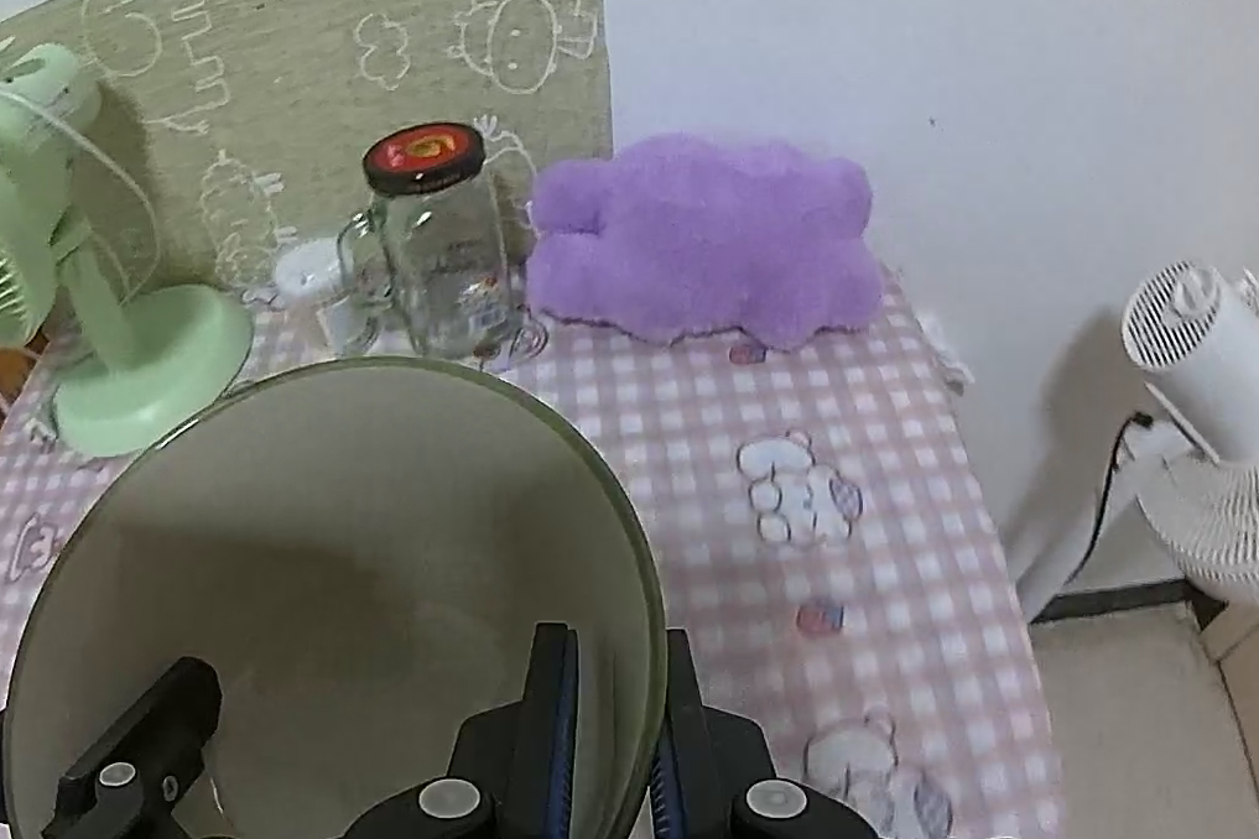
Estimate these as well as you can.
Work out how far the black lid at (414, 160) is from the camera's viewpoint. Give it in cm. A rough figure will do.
Roughly 40 centimeters from the viewpoint.
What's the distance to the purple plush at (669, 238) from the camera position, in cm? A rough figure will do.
It's roughly 45 centimeters from the lens.
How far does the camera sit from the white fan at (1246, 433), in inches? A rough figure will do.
Roughly 16 inches.
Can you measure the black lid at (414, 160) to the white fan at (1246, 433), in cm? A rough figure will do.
roughly 60 centimeters
